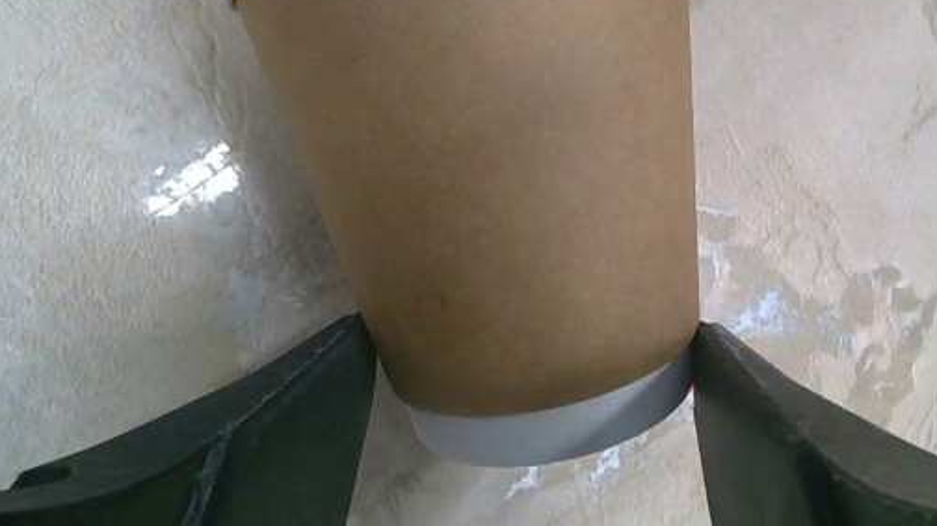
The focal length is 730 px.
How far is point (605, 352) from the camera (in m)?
0.122
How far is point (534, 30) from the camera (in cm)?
10.3
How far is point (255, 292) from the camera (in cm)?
15.7
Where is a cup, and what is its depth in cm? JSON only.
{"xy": [475, 54], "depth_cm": 10.2}
